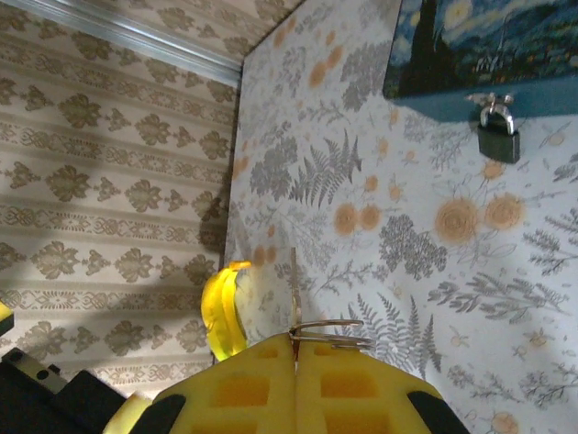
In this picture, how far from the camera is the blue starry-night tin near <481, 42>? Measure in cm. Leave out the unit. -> 24.1
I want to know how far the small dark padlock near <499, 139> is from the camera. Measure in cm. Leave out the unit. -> 27.2
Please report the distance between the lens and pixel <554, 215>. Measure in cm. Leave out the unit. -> 25.7
